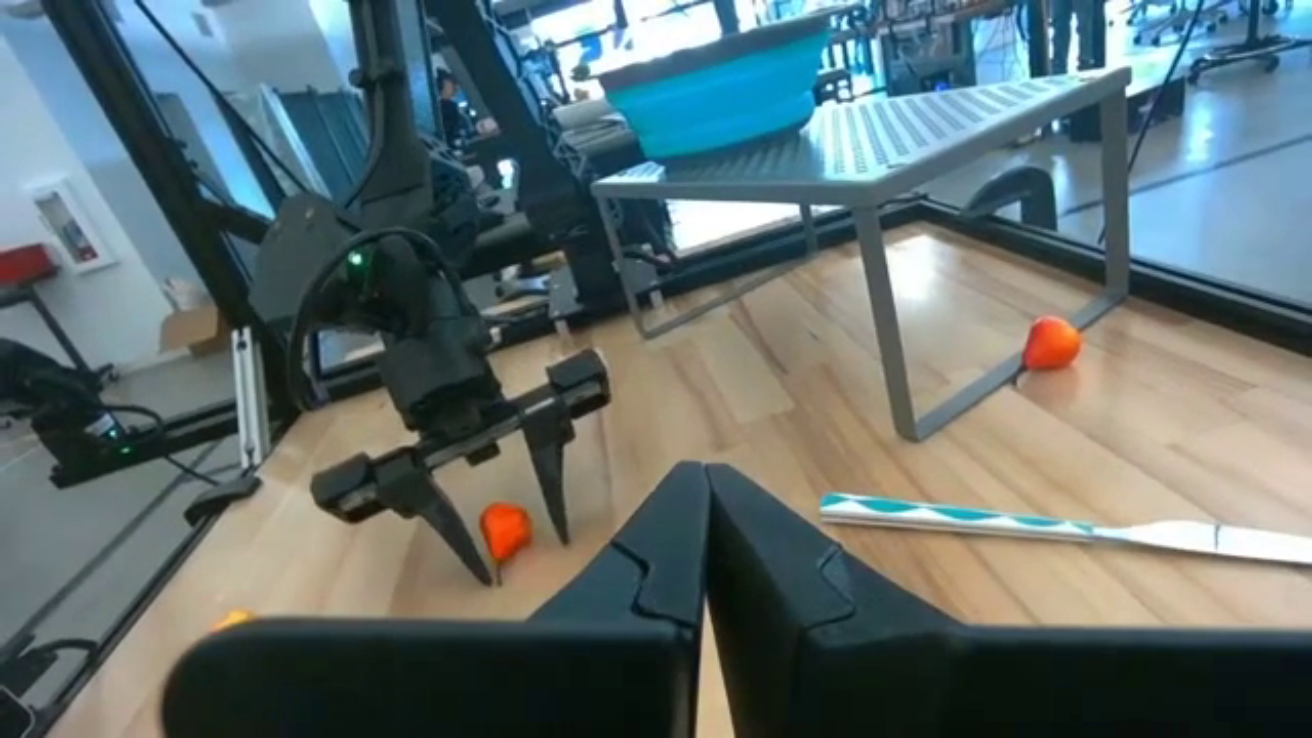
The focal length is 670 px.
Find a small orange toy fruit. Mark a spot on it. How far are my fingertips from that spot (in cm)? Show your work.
Where the fingertips would meet: pixel (714, 486), depth: about 10.9 cm
Small orange toy fruit: pixel (1054, 341), depth: about 40.3 cm
Ahead = object depth - fingertip depth = 40.3 - 10.9 = 29.4 cm
Right of the fingertips: about 23.7 cm
Down from the fingertips: about -3.8 cm
Distance = sqrt(ahead^2 + right^2 + down^2) = sqrt(29.4^2 + 23.7^2 + (-3.8)^2) = 38.0 cm
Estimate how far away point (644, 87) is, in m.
0.471
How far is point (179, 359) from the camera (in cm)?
516.9
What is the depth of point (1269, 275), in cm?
205.9
